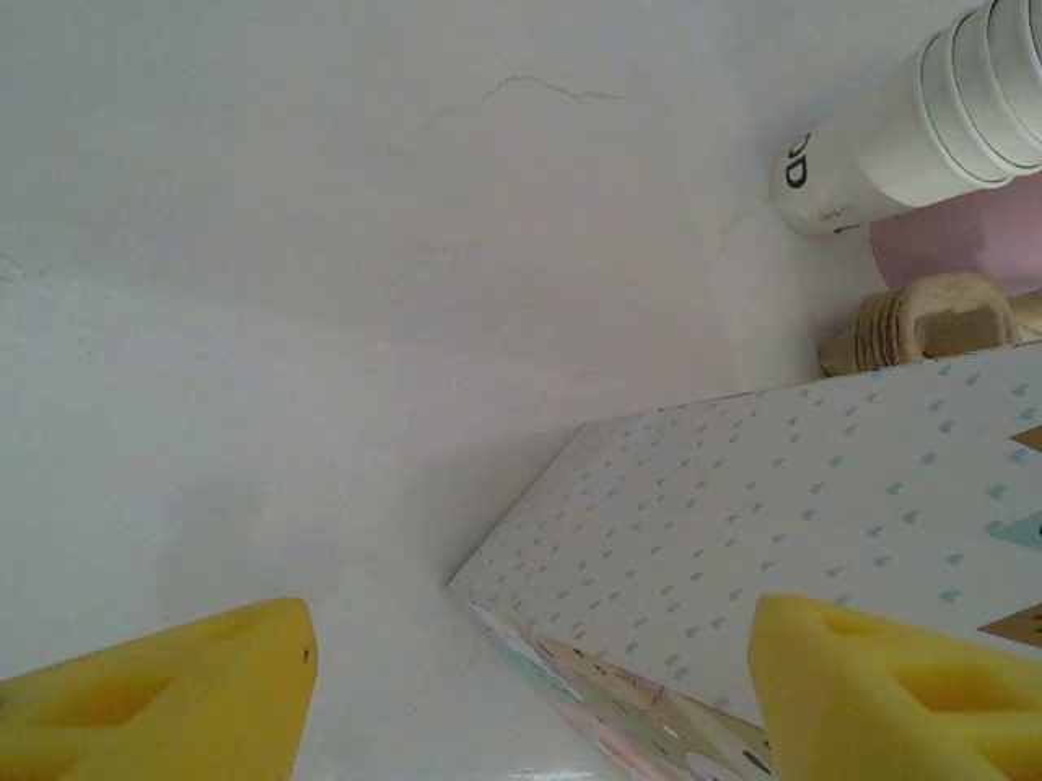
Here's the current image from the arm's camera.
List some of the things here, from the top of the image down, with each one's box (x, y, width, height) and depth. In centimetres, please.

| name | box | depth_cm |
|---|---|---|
| white paper cup | [954, 5, 88, 169] | 29.3 |
| white paper cup | [922, 26, 96, 158] | 30.8 |
| white paper cup | [772, 46, 231, 190] | 34.3 |
| pink cup | [871, 174, 171, 121] | 38.5 |
| white patterned cardboard box | [449, 345, 593, 377] | 19.7 |

